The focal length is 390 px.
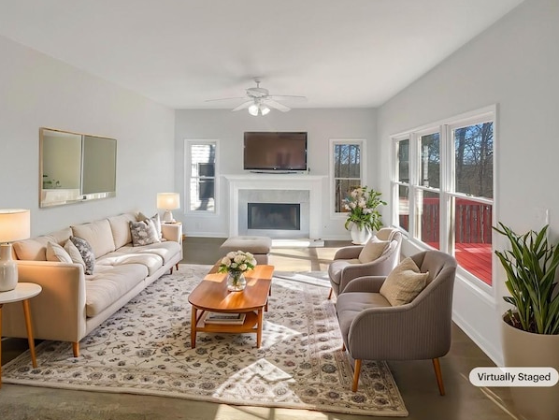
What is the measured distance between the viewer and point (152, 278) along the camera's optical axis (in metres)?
4.70

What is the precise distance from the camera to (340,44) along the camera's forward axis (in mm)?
3883

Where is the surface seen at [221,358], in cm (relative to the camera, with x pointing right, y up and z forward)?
(-48, -121, 316)

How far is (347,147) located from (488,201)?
508 cm

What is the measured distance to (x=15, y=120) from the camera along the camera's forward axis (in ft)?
12.6

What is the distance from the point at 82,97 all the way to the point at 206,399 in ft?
13.6

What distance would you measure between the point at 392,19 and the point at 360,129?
5085 millimetres

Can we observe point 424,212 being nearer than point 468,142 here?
No

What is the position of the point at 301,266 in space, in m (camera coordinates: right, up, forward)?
(0.35, -0.90, 6.27)

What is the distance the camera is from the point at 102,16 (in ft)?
10.5

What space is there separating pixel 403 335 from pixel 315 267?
357 centimetres

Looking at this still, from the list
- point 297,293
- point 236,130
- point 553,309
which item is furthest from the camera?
point 236,130

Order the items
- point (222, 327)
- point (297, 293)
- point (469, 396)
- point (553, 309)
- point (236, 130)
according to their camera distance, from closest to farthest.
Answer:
point (553, 309), point (469, 396), point (222, 327), point (297, 293), point (236, 130)

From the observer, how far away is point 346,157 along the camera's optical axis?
27.6 feet

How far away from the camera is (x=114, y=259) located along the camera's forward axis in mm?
4643

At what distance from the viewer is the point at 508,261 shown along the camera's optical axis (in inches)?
107

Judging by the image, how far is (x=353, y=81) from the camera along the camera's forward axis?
560 cm

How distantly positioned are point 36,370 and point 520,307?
341 centimetres

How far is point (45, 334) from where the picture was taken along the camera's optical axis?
10.3ft

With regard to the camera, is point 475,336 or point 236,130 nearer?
point 475,336

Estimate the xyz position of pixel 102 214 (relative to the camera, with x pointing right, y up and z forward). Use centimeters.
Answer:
(-252, -7, 553)

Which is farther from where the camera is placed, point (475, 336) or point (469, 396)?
point (475, 336)

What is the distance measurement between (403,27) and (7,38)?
3.66 meters
